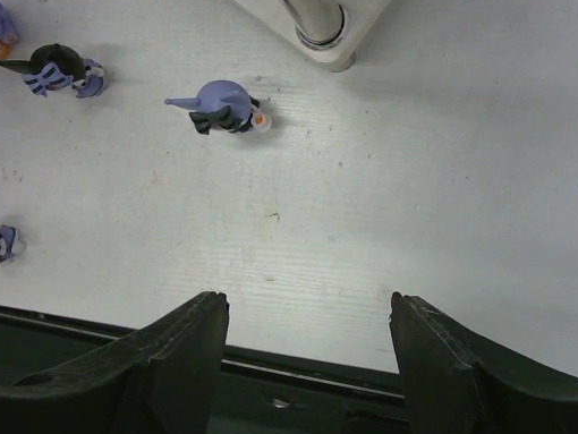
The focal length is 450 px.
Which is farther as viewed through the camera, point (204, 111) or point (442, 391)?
point (204, 111)

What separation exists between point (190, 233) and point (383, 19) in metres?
0.212

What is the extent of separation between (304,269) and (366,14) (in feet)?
0.580

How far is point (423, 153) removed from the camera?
303 mm

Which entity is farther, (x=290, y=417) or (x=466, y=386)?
(x=290, y=417)

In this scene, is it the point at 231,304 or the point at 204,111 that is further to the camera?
the point at 231,304

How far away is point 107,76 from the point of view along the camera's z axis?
0.363 meters

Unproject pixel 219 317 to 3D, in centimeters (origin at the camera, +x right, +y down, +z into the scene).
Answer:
(-2.1, 3.0, 13.4)

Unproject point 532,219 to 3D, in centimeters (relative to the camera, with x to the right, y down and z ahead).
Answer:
(16.2, 0.2, 28.8)

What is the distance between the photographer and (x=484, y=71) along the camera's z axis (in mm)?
290

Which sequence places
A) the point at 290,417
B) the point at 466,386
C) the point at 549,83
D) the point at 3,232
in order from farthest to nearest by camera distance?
the point at 3,232 → the point at 290,417 → the point at 549,83 → the point at 466,386

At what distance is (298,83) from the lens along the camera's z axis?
0.323m

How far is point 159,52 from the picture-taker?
1.148 ft

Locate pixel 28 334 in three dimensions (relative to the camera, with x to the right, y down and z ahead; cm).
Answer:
(-23.1, 10.5, 40.3)

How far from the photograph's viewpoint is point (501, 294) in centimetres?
29.6

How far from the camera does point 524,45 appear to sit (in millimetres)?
282

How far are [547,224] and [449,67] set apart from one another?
12.4 centimetres

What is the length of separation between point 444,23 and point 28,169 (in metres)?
0.352

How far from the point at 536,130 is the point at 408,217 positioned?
0.328ft

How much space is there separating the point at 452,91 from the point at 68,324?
363 millimetres

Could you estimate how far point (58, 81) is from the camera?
0.314 m

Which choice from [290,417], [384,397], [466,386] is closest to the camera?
[466,386]

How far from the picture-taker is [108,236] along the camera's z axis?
1.224 ft
